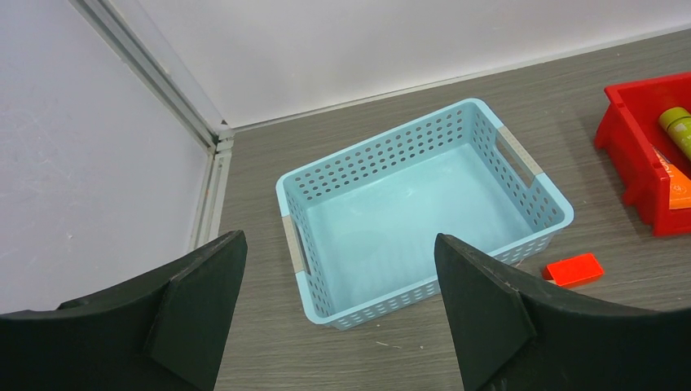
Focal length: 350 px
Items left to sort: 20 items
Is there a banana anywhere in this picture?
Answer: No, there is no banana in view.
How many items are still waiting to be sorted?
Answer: 20 items
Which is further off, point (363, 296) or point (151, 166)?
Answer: point (151, 166)
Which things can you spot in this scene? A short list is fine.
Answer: Pale blue basket, red bin with items, small red-orange block, black gripper fingers
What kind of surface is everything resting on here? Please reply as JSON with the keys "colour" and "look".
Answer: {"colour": "greyish brown", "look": "wood grain"}
